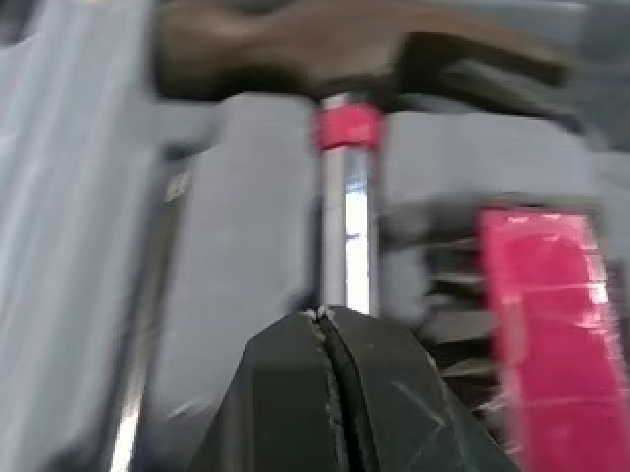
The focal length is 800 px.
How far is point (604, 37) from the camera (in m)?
0.154
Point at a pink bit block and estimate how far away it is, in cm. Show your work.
Location: (566, 345)
Opposite edges: (500, 370), (620, 342)
Apparent span = sqrt((620 - 500)**2 + (370 - 342)**2) = 123 px
Physical span ~ 1.8 cm
Depth = focal length * physical span / apparent span = 800 * 1.8 / 123 = 11.7 cm
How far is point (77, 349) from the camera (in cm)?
10.7
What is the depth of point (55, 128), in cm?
13.0
